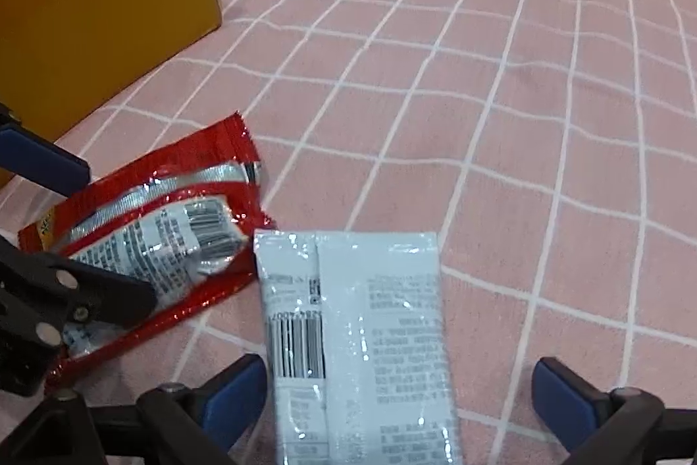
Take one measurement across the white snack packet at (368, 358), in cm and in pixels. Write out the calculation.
Actual size ≈ 5.3 cm
Edge pixels: (270, 370), (445, 350)
Size in pixels = √((445 - 270)² + (370 - 350)²) = 176 px
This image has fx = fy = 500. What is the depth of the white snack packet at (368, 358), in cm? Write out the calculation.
Distance from the camera = focal length × actual size / size in pixels = 500 × 5.3 / 176 = 15.1 cm
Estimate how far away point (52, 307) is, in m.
0.107
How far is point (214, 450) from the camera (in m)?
0.069
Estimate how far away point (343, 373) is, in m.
0.138
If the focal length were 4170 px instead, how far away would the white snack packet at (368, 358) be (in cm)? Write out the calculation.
Distance from the camera = focal length × actual size / size in pixels = 4170 × 5.3 / 176 = 125.6 cm
